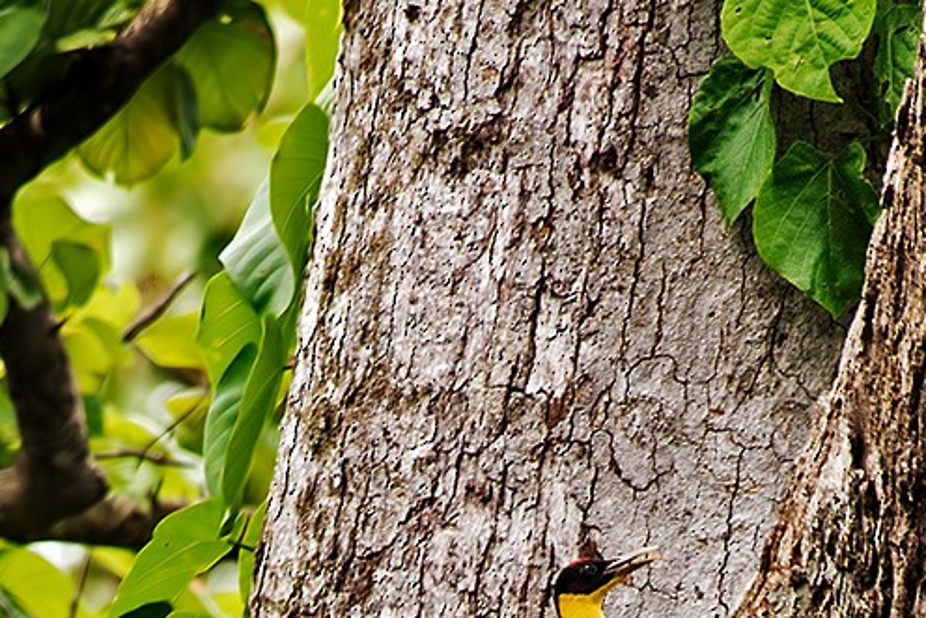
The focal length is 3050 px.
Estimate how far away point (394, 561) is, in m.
2.300
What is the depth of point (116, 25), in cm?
338.8
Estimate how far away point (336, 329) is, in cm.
237.0
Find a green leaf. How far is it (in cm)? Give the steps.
Location: (280, 217)
Opposite edges: (254, 307), (316, 105)
Size in the image = sqrt((316 - 254)^2 + (307 - 105)^2) = 211 px
Physical size ≈ 18.1 cm
Depth = focal length * physical size / size in the image = 3050 * 18.1 / 211 = 261.6 cm
